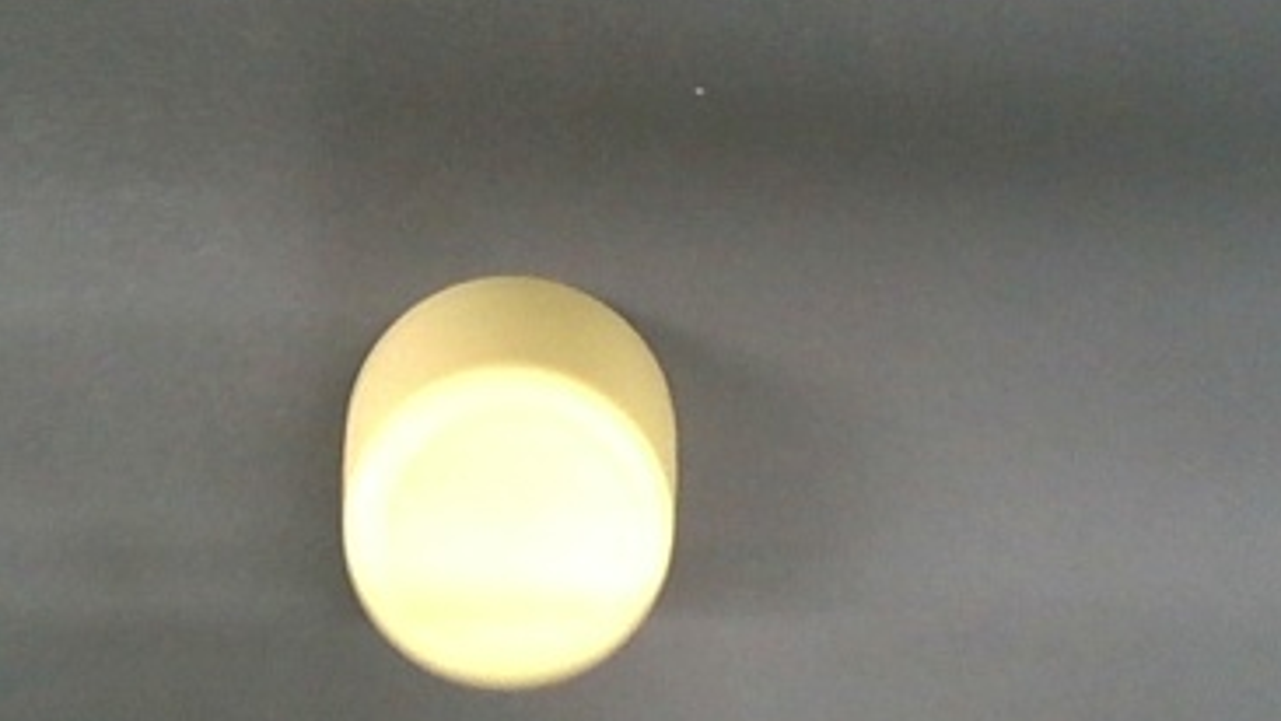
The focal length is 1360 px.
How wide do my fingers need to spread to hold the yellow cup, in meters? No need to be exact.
0.06

